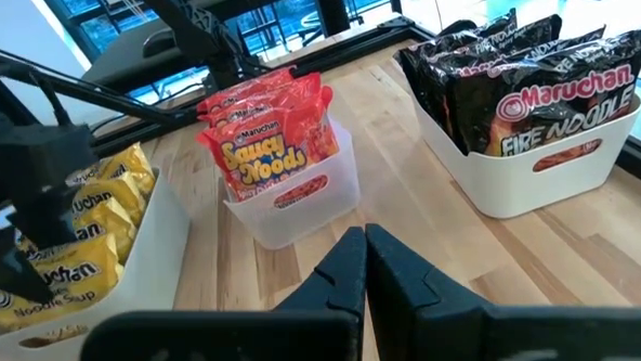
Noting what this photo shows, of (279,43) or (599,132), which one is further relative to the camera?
(279,43)

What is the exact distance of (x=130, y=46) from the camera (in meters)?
1.10

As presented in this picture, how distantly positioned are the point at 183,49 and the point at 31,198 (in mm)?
402

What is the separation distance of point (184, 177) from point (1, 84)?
361 millimetres

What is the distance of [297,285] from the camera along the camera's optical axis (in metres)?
0.34

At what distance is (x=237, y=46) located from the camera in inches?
26.13

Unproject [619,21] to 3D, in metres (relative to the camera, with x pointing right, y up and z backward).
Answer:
(1.883, 1.002, -2.122)

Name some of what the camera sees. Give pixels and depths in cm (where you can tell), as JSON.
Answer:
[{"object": "clear tub", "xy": [317, 208]}, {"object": "white tub", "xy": [540, 185], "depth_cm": 29.1}]

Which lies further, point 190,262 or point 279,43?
point 279,43

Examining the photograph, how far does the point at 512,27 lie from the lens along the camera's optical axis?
1.214 ft

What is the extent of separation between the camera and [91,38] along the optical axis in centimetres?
317.9

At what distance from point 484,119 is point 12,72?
714mm

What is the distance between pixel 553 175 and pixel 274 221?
25.4cm

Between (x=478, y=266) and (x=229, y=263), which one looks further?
(x=229, y=263)

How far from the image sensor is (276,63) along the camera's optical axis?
0.79m

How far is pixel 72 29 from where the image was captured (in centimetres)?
312.0

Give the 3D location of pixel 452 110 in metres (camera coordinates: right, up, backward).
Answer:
(0.112, 0.060, -0.295)

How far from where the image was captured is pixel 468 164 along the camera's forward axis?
12.16 inches
